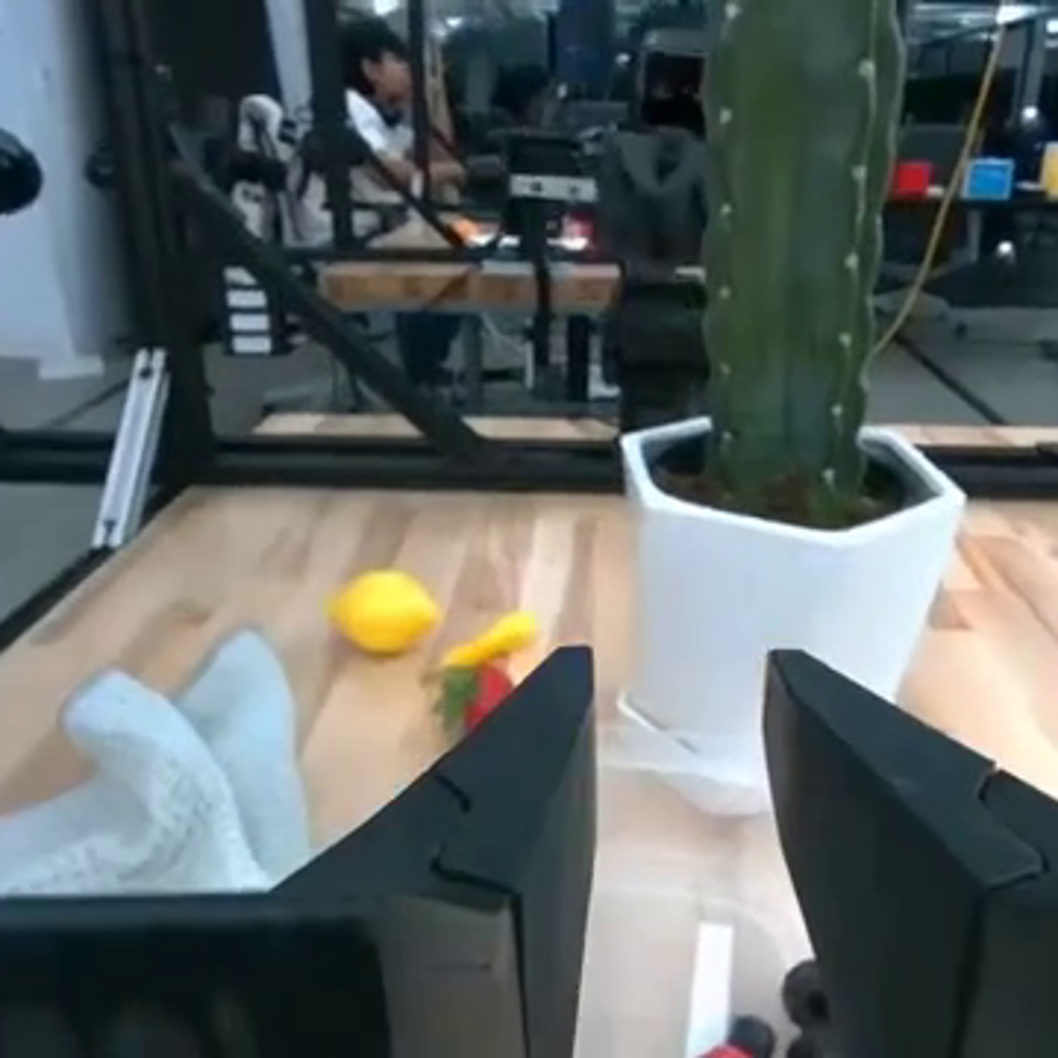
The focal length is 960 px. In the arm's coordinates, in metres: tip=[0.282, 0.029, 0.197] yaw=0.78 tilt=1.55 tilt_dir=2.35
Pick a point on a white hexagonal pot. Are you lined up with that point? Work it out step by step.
White hexagonal pot: pixel (756, 586)
Where the gripper would land if lowered straight down: below the picture
Offset right in the picture ≈ 0.045 m
Offset up in the picture ≈ 0.230 m
Picture right, in the arm's axes = (cos(yaw), sin(yaw)) = (cos(0.78), sin(0.78)) = (0.711, 0.703)
Picture up, in the arm's axes = (-sin(yaw), cos(yaw)) = (-0.703, 0.711)
Move = offset right × picture right + offset up × picture up = 0.045 × (0.711, 0.703) + 0.230 × (-0.703, 0.711) = (-0.130, 0.195) m
Goal = tip + move = (0.282, 0.029) + (-0.130, 0.195) = (0.152, 0.224) m
Length of the move = √((-0.130)² + 0.195²) = 0.234 m
Lined up (within 0.02 m)? 0.234 ≥ 0.02, so no
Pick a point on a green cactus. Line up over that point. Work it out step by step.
Green cactus: pixel (803, 89)
Where the gripper would land if lowered straight down: below the picture
Offset right in the picture ≈ 0.054 m
Offset up in the picture ≈ 0.261 m
Picture right, in the arm's axes = (cos(yaw), sin(yaw)) = (cos(0.78), sin(0.78)) = (0.711, 0.703)
Picture up, in the arm's axes = (-sin(yaw), cos(yaw)) = (-0.703, 0.711)
Move = offset right × picture right + offset up × picture up = 0.054 × (0.711, 0.703) + 0.261 × (-0.703, 0.711) = (-0.145, 0.224) m
Goal = tip + move = (0.282, 0.029) + (-0.145, 0.224) = (0.137, 0.253) m
Length of the move = √((-0.145)² + 0.224²) = 0.267 m
Lined up before the move (within 0.02 m)? 0.267 ≥ 0.02, so no
